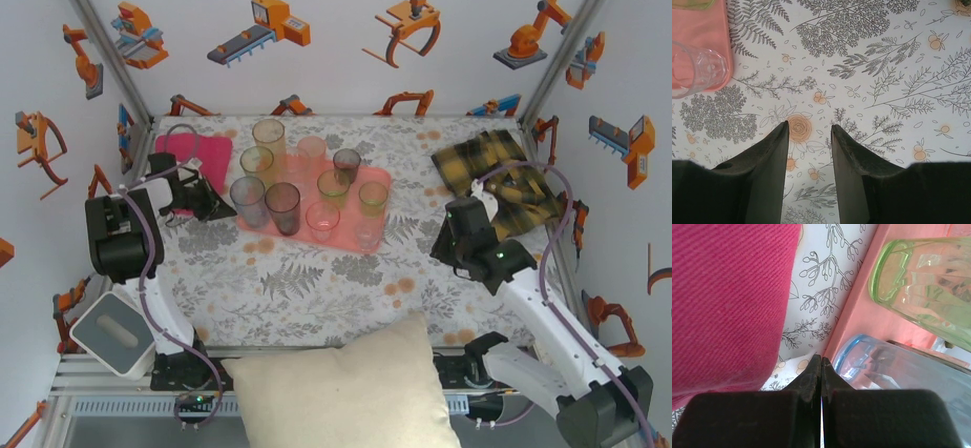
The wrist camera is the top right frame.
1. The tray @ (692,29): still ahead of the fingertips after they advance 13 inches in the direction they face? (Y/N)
N
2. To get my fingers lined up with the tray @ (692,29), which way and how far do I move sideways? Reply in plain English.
The left/right gap between the gripper fingers and the tray @ (692,29) measures 6.5 inches to the left.
